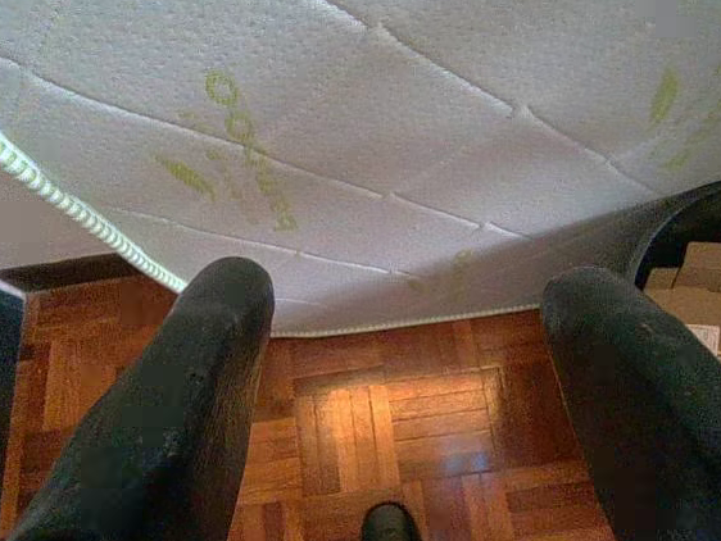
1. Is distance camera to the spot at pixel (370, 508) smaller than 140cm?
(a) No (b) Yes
b
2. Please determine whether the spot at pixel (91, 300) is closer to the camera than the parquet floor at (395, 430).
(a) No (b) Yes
a
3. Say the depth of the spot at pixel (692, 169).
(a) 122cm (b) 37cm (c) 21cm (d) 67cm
b
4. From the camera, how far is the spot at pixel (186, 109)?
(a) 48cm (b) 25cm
b
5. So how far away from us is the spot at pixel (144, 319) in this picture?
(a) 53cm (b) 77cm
b
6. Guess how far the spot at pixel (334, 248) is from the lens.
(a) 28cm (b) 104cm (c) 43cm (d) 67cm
c
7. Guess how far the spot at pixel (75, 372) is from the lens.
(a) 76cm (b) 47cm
a
